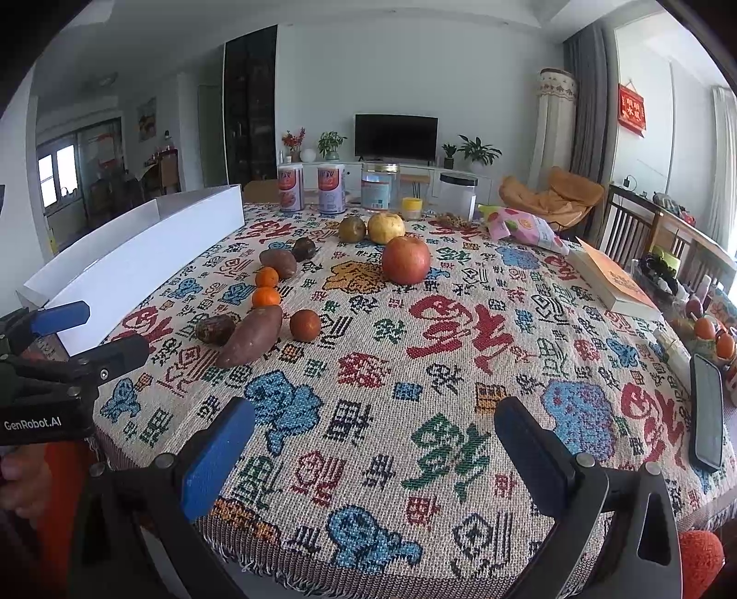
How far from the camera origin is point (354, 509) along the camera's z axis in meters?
0.147

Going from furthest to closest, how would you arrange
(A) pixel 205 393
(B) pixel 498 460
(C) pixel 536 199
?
(C) pixel 536 199, (A) pixel 205 393, (B) pixel 498 460

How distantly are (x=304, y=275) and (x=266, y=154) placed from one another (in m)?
3.236

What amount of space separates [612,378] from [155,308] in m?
0.586

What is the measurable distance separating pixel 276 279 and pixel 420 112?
2.878 metres

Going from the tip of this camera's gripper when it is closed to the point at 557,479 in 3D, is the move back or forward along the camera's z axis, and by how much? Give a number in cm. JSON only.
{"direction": "back", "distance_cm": 7.3}

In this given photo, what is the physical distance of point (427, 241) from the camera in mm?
504

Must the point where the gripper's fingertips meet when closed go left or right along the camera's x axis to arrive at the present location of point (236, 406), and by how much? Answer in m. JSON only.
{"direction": "left", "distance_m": 0.051}

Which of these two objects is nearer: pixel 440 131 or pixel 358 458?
pixel 358 458

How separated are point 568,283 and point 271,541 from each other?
0.518 m

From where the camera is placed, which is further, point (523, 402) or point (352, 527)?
point (523, 402)

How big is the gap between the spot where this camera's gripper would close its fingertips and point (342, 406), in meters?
0.094

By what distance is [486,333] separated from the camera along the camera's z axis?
29.1cm

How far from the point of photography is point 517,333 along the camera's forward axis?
11.47 inches

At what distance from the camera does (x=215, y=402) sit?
206 millimetres

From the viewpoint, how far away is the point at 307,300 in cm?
33.5

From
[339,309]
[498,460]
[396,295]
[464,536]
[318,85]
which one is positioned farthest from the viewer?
[318,85]

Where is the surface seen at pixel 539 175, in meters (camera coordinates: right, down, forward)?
(1.591, -1.349, 2.121)

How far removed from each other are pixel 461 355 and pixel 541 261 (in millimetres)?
334

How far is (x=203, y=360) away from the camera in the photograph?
245 millimetres

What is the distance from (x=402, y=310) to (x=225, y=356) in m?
0.195

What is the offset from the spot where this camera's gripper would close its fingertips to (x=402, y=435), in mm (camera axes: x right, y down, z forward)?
(21, 50, 65)

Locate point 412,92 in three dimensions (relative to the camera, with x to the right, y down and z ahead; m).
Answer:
(0.406, -2.277, 2.197)

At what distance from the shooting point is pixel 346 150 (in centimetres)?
269.1

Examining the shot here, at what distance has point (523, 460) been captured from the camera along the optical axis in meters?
0.075

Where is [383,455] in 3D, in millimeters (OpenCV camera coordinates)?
(8, 95, 180)

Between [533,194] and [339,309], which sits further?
[533,194]
